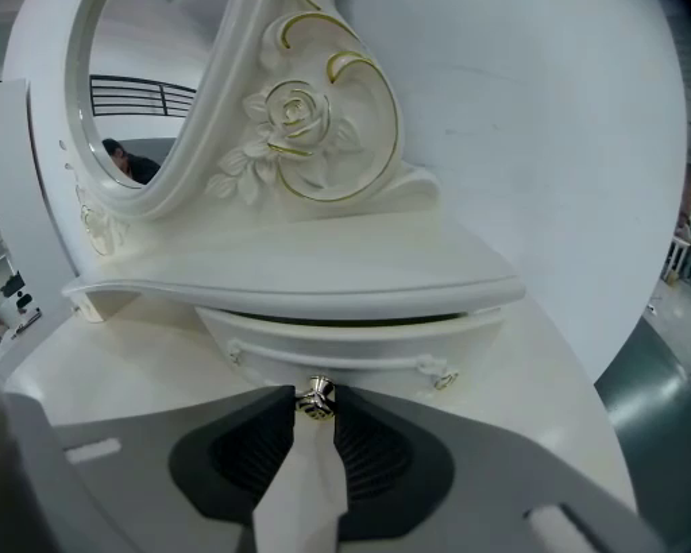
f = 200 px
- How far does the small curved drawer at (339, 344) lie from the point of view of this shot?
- 3.9 inches.
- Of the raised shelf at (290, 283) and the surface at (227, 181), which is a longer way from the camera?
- The surface at (227, 181).
